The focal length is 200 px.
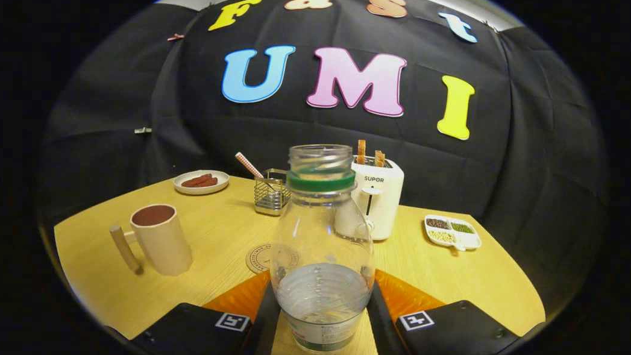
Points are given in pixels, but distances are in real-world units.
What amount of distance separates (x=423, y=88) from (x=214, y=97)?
88.1 centimetres

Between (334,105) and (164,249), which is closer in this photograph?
(164,249)

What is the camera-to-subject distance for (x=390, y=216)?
366mm

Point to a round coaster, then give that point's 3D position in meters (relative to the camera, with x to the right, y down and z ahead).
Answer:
(260,259), at (-0.093, 0.152, 0.289)

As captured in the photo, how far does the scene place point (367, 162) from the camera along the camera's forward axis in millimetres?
454

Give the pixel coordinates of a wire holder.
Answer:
(271, 193)

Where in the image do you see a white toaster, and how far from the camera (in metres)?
[379,197], 0.354 metres

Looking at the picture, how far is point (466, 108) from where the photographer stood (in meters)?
0.57

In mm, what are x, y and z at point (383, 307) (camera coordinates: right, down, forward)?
(36, 79, 78)

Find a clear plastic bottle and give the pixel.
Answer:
[321, 248]

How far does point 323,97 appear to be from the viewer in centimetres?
66.6

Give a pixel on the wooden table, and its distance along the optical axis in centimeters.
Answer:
[478,278], 22.6 centimeters

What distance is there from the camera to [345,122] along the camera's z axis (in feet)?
2.22

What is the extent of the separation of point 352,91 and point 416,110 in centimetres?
24.6

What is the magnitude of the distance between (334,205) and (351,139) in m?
0.63

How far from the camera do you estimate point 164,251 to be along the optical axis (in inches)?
7.69

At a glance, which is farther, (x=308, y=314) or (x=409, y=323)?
(x=308, y=314)

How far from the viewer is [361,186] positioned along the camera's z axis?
36.1 cm

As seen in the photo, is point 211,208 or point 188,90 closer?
point 211,208

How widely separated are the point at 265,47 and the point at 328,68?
321 millimetres

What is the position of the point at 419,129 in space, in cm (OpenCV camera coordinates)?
(37.8, -20.7, 63.4)

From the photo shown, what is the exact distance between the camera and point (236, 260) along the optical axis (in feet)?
0.91

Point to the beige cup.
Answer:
(162, 240)
